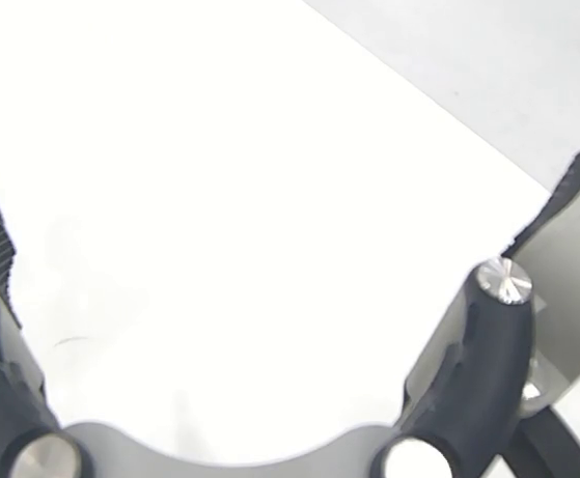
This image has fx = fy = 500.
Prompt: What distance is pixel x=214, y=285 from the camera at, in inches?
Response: ~12.7 in.

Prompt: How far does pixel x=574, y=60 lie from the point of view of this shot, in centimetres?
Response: ~109.1 cm.

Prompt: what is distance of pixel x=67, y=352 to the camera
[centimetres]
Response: ~31.7 cm.

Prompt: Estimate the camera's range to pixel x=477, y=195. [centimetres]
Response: ~32.7 cm.

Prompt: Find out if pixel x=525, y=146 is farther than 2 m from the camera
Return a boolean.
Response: False

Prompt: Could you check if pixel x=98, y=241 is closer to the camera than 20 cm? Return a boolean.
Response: False

